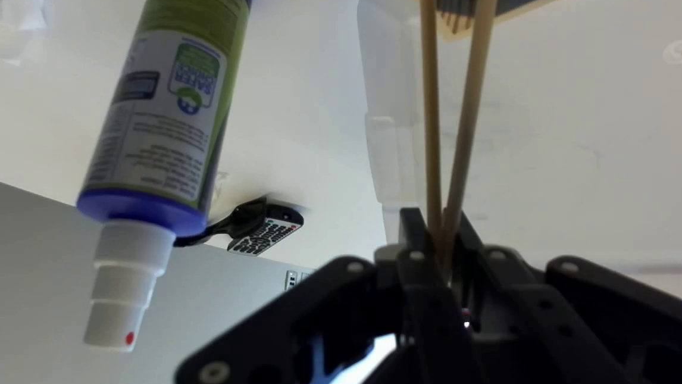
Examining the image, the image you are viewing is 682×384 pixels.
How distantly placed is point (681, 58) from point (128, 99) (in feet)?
0.85

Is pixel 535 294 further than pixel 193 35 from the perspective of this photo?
No

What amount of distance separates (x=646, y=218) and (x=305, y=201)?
1.185ft

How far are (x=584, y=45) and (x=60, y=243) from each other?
2.02 meters

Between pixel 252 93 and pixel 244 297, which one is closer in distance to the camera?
pixel 252 93

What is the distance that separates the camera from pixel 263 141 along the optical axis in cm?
39.9

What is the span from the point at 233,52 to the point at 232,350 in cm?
16.6

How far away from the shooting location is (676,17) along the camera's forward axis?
20.3 centimetres

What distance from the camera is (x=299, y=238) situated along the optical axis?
688mm

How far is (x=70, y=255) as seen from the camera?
180.2 centimetres

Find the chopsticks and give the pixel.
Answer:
(472, 104)

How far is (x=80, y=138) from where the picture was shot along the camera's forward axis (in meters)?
0.42

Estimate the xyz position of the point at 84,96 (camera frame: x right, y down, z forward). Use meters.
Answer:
(-0.203, -0.076, 0.350)

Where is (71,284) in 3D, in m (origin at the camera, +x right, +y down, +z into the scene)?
(-1.084, 0.371, 1.785)

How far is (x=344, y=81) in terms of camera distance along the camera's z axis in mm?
308

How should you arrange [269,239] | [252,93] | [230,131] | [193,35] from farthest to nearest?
[269,239] > [230,131] > [252,93] > [193,35]

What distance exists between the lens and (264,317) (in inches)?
3.94

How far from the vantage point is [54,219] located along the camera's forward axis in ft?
5.86
